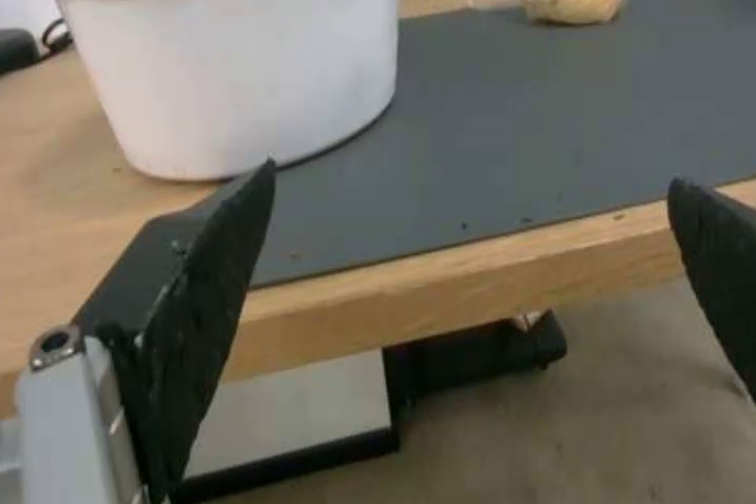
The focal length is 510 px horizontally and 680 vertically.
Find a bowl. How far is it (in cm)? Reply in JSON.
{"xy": [230, 51], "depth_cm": 26.5}
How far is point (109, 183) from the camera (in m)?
0.322
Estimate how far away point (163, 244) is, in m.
0.093
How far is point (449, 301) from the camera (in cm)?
22.8
